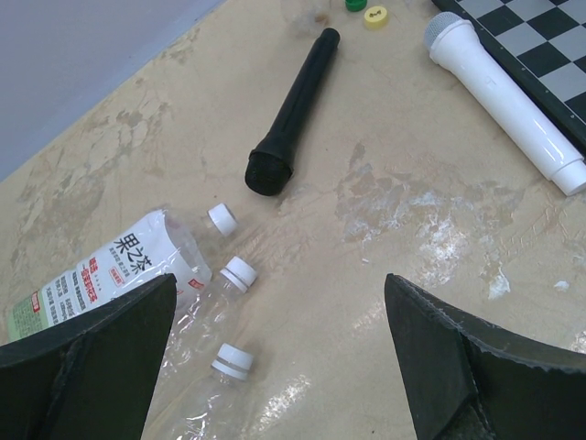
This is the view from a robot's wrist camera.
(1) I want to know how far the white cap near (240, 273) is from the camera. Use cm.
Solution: Looks like 33.2 cm.
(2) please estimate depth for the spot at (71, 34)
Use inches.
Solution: 19.4 in or so.
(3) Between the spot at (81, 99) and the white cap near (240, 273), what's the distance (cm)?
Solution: Around 43.1 cm, point to point.
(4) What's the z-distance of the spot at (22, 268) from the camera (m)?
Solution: It's roughly 0.445 m from the lens.
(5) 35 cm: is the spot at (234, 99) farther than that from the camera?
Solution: Yes.
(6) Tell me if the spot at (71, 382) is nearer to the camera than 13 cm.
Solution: Yes.
